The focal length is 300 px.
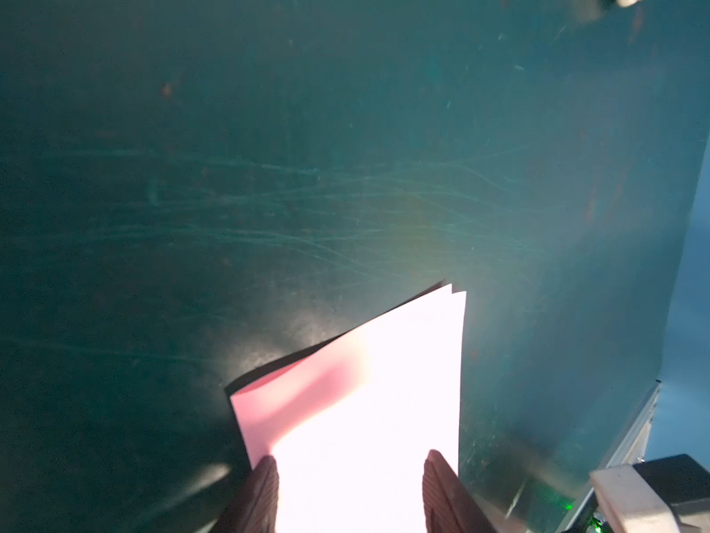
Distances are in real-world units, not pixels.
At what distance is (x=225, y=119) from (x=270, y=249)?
0.102ft

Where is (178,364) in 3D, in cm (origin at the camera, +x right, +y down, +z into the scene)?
(-4.5, 2.3, 7.4)

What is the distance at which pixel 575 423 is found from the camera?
0.894ft

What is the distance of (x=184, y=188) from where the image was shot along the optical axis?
70 mm

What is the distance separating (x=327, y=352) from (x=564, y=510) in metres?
0.38

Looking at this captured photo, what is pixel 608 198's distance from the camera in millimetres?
221

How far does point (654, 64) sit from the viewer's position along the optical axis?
0.739 feet

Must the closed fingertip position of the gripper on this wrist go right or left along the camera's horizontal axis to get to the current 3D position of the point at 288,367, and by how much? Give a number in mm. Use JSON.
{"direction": "left", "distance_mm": 19}

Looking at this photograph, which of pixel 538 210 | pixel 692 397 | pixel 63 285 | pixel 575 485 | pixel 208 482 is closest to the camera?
pixel 63 285

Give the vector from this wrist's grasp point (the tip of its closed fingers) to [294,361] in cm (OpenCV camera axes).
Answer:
(-1.7, -3.0, 0.3)

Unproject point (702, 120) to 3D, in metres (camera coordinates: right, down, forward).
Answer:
(0.365, -0.142, 0.333)

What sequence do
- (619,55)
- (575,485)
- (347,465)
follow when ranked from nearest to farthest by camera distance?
(347,465) < (619,55) < (575,485)

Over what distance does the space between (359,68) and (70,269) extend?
0.286 ft

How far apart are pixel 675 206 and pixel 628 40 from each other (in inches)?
9.67

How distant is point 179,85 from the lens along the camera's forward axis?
2.68 inches

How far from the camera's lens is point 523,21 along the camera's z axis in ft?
0.44

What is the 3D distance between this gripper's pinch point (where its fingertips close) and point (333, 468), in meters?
0.02

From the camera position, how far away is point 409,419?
0.424 ft

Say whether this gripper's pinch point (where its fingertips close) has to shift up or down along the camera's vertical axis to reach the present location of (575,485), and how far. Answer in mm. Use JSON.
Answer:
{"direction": "down", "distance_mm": 164}

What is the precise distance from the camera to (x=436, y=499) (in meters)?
0.07

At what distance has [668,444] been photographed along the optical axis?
49.8 centimetres

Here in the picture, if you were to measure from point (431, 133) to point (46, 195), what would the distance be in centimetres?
10.8

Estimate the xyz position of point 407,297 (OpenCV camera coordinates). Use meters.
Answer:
(0.020, 0.012, 0.118)

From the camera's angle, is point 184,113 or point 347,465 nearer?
point 184,113

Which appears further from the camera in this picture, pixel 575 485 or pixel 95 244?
pixel 575 485

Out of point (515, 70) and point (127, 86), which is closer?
point (127, 86)

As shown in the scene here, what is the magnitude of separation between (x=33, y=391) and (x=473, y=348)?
0.517ft
